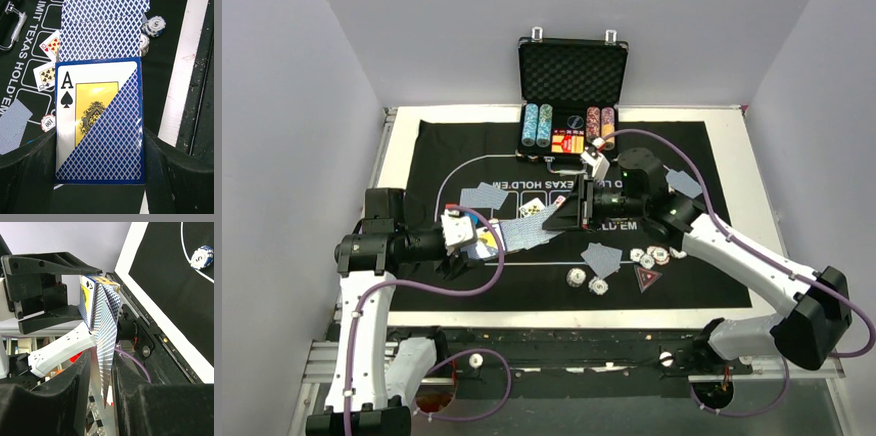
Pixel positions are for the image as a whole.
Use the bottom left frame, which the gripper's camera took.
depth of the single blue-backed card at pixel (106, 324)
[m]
0.182m
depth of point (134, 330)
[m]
0.528m
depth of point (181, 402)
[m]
0.031m
